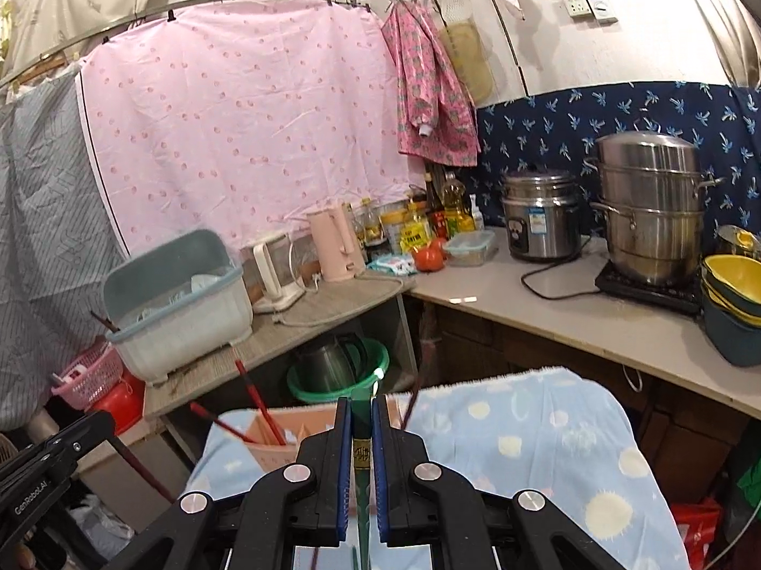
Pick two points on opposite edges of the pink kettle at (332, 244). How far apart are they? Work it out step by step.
Actual size ≈ 14.0 cm
Opposite edges: (316, 249), (357, 237)
Size in pixels = √((357 - 316)² + (249 - 237)²) = 43 px
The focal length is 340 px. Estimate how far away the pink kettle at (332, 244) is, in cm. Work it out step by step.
Distance from the camera = focal length × actual size / size in pixels = 340 × 14.0 / 43 = 110.7 cm
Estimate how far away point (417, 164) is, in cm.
125.8
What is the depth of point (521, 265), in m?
0.90
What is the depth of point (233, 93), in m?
0.83
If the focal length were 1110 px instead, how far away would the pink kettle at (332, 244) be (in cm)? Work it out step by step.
Distance from the camera = focal length × actual size / size in pixels = 1110 × 14.0 / 43 = 361.4 cm
